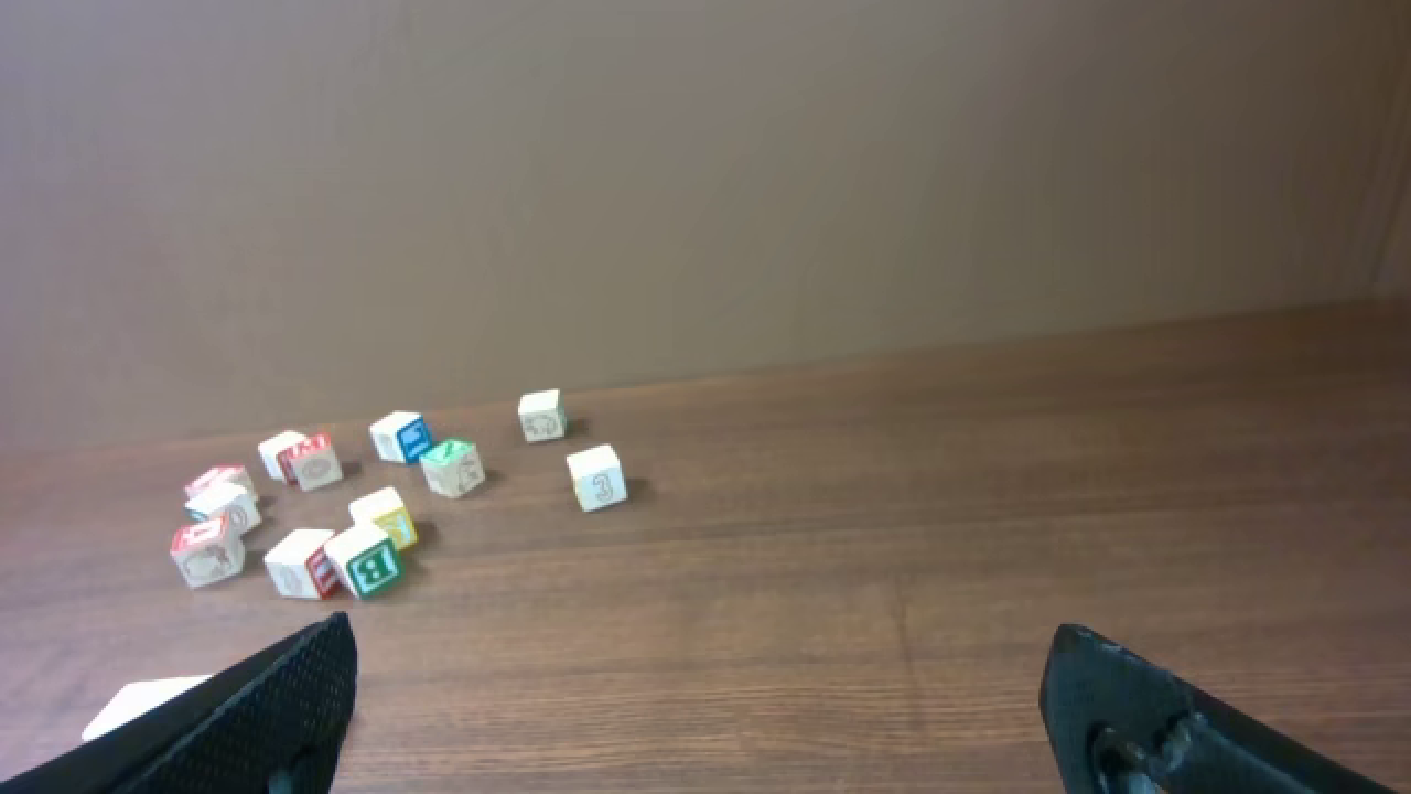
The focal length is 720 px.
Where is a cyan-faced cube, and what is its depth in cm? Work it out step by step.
Position in the image: (453, 470)
Endpoints: (425, 477), (480, 459)
Size in the image = sqrt((480 - 425)^2 + (477 - 459)^2) = 58 px
Real size ≈ 4.0 cm
Distance from the camera = focal length * real size / size in the image = 720 * 4.0 / 58 = 49.7 cm
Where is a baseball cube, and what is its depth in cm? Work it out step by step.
Position in the image: (296, 561)
Endpoints: (265, 564), (331, 564)
Size in the image = 331 - 265 = 66 px
Real size ≈ 3.8 cm
Distance from the camera = focal length * real size / size in the image = 720 * 3.8 / 66 = 41.5 cm
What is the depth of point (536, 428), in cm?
56.7
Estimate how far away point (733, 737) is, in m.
0.303
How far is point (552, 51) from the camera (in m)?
0.536
